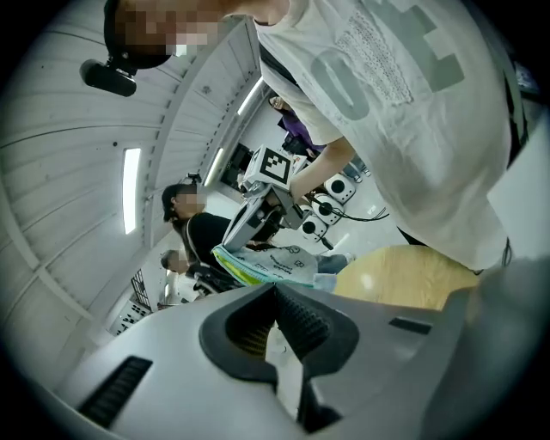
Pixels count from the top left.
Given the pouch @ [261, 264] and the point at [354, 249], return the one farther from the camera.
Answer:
point at [354, 249]
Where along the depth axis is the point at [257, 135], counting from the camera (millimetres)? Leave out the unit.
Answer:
4360
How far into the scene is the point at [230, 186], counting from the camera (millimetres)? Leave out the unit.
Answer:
5323
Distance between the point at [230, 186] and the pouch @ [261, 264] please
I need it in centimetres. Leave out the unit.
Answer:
563.9
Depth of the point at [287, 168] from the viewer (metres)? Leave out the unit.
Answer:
0.231
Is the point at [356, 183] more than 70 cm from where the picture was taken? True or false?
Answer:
True.
